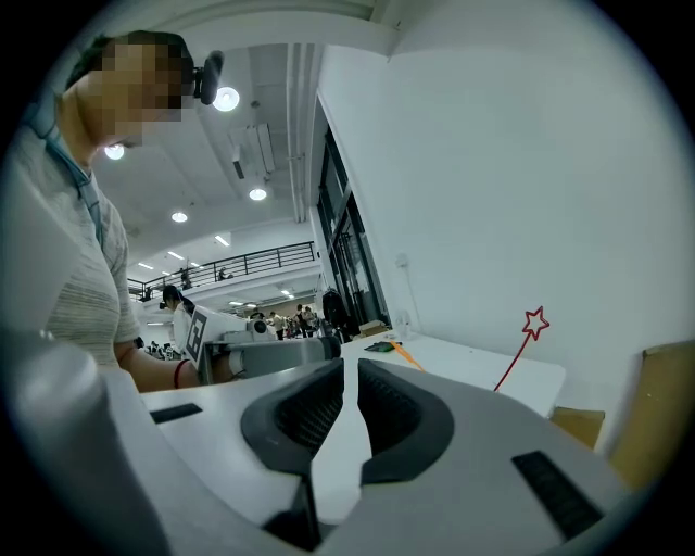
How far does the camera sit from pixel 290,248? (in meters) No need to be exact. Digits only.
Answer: 5.9
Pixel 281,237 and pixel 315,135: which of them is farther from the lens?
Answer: pixel 281,237
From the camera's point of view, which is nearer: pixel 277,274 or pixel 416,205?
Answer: pixel 416,205
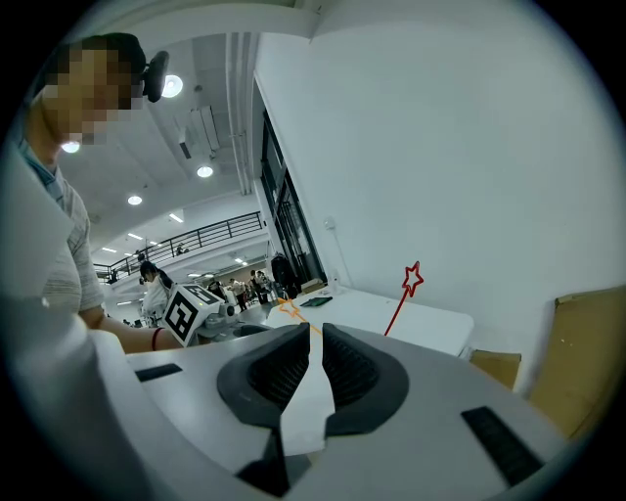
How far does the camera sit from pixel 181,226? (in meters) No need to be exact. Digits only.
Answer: 4.9
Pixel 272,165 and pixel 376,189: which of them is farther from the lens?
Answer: pixel 272,165
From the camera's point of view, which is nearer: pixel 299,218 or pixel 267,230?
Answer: pixel 299,218
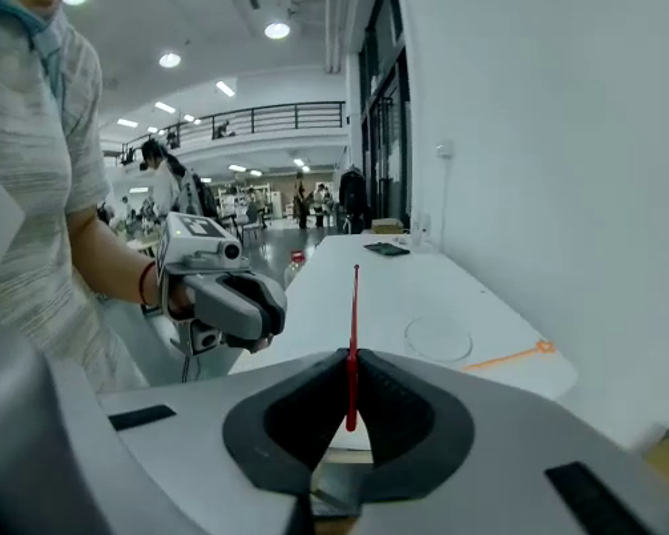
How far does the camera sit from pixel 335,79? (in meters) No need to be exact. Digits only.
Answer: 4.2
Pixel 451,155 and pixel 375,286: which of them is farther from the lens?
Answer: pixel 451,155
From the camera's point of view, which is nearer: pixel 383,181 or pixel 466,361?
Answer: pixel 466,361
